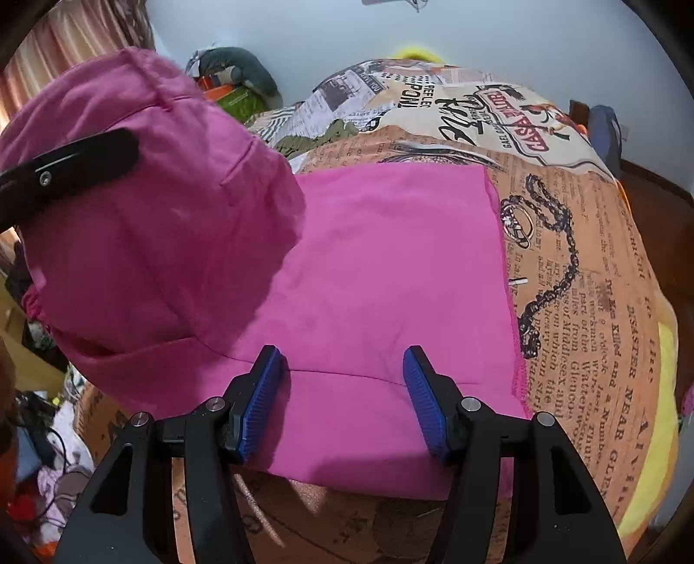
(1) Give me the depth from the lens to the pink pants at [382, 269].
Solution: Around 15.8 centimetres.
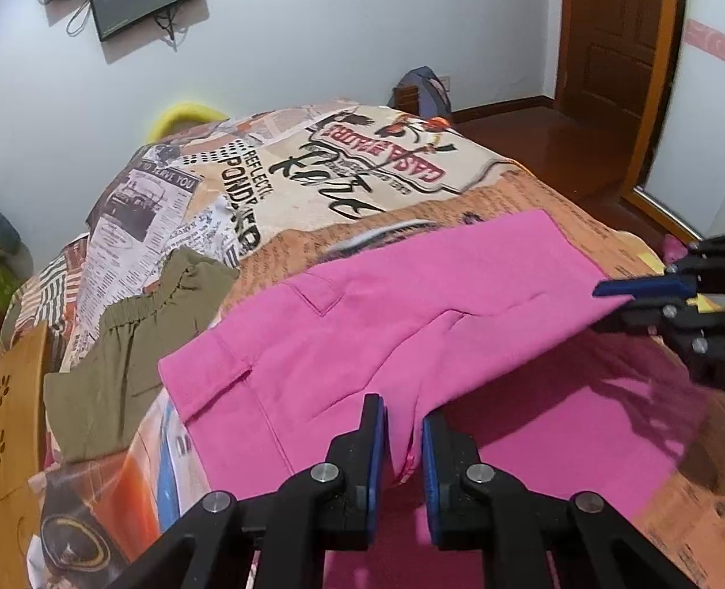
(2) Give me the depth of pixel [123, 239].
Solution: Around 49.0 centimetres.
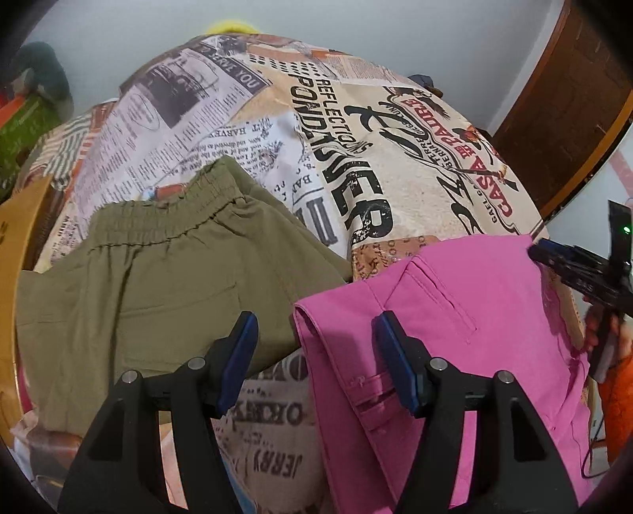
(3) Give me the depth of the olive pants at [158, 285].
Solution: Around 16.6 centimetres.
